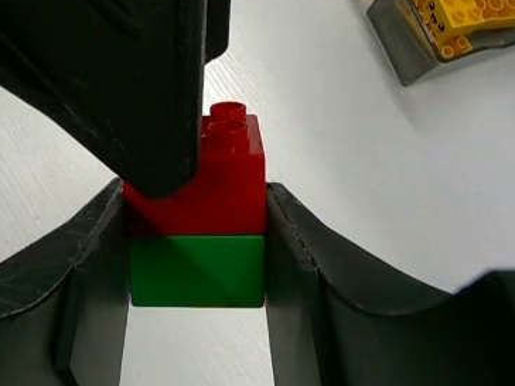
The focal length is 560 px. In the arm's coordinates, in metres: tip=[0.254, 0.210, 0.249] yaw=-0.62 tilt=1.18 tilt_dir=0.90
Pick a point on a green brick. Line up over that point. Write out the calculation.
Green brick: at (198, 267)
Where the gripper would land: (196, 191)
Gap right in the picture ≈ -0.001 m
Gap up in the picture ≈ -0.021 m
Picture right, in the arm's axes = (cos(yaw), sin(yaw)) = (cos(-0.62), sin(-0.62)) = (0.814, -0.581)
Picture up, in the arm's axes = (-sin(yaw), cos(yaw)) = (0.581, 0.814)
Move = gap right × picture right + gap up × picture up = -0.001 × (0.814, -0.581) + (-0.021) × (0.581, 0.814) = (-0.013, -0.017) m
Target = tip + move = (0.254, 0.210) + (-0.013, -0.017) = (0.241, 0.193) m
Distance to move = √((-0.013)² + (-0.017)²) = 0.021 m
Lined up before moving (within 0.02 m)? 0.021 ≥ 0.02, so no
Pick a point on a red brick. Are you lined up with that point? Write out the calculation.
Red brick: at (222, 173)
Where the gripper would land: (196, 191)
Gap right in the picture ≈ 0.003 m
Gap up in the picture ≈ -0.002 m
Picture right, in the arm's axes = (cos(yaw), sin(yaw)) = (cos(-0.62), sin(-0.62)) = (0.814, -0.581)
Picture up, in the arm's axes = (-sin(yaw), cos(yaw)) = (0.581, 0.814)
Move = gap right × picture right + gap up × picture up = 0.003 × (0.814, -0.581) + (-0.002) × (0.581, 0.814) = (0.001, -0.003) m
Target = tip + move = (0.254, 0.210) + (0.001, -0.003) = (0.255, 0.207) m
Distance to move = √(0.001² + (-0.003)²) = 0.003 m
Lined up (within 0.02 m)? 0.003 < 0.02, so yes
